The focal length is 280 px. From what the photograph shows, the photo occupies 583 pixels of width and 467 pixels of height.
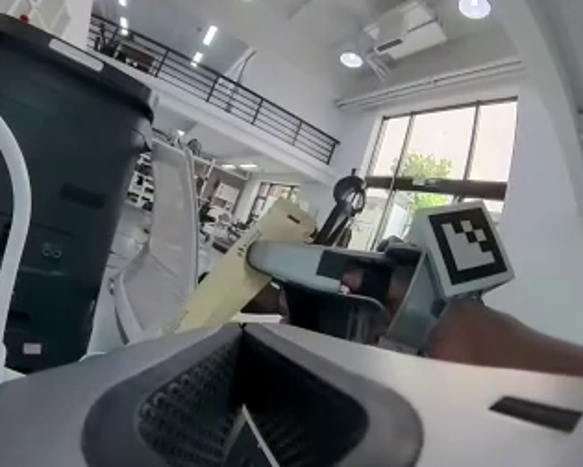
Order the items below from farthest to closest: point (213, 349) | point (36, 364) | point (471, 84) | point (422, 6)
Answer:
point (471, 84), point (422, 6), point (36, 364), point (213, 349)

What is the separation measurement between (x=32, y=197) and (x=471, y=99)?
6180 mm

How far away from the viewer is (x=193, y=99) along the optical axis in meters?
4.817

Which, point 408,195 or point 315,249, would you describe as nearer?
point 315,249

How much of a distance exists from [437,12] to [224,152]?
513.5 centimetres

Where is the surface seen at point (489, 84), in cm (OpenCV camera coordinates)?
(361.6, -246.0, 410.2)

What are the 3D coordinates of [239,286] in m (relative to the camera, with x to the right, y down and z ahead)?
(-0.042, 0.044, 0.230)

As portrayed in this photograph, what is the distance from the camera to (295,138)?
633.8cm

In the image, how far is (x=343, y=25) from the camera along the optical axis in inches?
188.99

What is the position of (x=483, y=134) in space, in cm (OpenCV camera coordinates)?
(354.2, -165.0, 447.0)

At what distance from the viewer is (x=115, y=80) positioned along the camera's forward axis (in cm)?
49.6

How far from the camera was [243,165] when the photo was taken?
20.597 ft

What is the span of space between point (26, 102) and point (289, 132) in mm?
6217

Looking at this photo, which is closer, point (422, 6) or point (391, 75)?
point (422, 6)

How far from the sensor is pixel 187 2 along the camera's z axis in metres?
4.254

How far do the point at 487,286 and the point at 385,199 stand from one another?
20.059 ft

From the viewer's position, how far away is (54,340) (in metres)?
0.608

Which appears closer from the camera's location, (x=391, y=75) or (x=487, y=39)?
(x=487, y=39)

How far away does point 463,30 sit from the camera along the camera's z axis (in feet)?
13.054

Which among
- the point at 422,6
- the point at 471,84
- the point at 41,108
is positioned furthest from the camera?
the point at 471,84

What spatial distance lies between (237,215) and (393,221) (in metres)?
3.393

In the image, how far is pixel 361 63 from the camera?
5199mm

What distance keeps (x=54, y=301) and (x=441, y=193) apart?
563.0 centimetres
